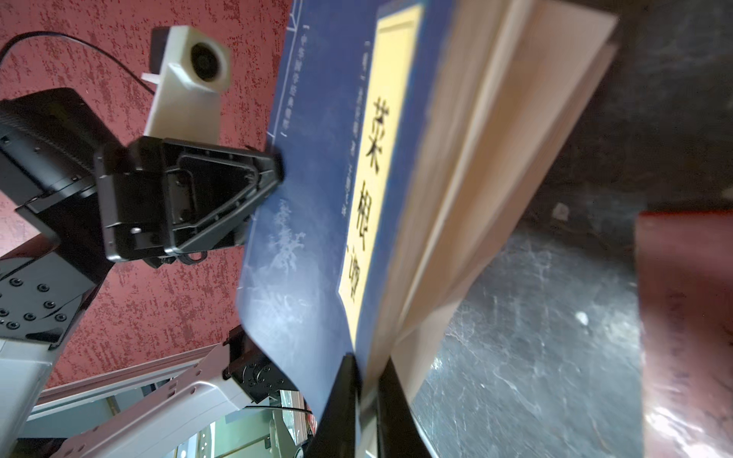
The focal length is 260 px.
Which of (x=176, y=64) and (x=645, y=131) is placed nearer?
(x=645, y=131)

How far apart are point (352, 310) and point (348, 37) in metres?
0.110

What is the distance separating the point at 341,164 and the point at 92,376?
78.5 cm

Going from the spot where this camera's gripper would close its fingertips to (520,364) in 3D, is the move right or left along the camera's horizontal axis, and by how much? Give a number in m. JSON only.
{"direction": "right", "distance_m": 0.088}

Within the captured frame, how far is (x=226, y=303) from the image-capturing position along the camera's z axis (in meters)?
0.621

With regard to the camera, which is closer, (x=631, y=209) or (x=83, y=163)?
(x=631, y=209)

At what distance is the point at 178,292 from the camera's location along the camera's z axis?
0.564 m

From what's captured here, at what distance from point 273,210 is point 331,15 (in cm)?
10.0

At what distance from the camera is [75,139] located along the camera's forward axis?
7.15 inches

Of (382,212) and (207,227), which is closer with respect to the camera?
(382,212)

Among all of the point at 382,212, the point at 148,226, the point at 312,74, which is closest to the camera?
the point at 382,212

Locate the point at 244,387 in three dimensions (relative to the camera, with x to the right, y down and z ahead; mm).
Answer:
(-127, 166, 277)

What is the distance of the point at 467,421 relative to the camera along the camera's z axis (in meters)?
0.182

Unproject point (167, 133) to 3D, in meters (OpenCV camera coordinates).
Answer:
(-0.131, -0.056, 0.174)

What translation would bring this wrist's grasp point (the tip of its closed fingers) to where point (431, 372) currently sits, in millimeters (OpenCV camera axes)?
(59, 67, 121)

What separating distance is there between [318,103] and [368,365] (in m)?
0.113

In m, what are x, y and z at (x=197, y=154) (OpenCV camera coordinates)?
(-0.101, -0.040, 0.159)

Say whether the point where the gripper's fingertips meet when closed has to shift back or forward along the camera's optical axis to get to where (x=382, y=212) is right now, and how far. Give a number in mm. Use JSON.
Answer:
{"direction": "back", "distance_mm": 22}

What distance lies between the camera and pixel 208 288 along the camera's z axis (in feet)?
1.935

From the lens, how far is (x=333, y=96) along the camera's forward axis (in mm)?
123

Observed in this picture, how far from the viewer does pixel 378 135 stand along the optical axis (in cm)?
7.4

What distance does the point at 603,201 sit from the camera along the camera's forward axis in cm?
10.2

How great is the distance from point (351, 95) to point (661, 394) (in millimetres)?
154

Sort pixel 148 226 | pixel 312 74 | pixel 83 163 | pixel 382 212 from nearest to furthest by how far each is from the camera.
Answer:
1. pixel 382 212
2. pixel 312 74
3. pixel 148 226
4. pixel 83 163

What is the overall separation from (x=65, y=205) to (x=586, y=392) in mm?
344

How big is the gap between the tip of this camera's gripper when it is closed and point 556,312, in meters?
0.097

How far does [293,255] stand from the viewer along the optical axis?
0.144m
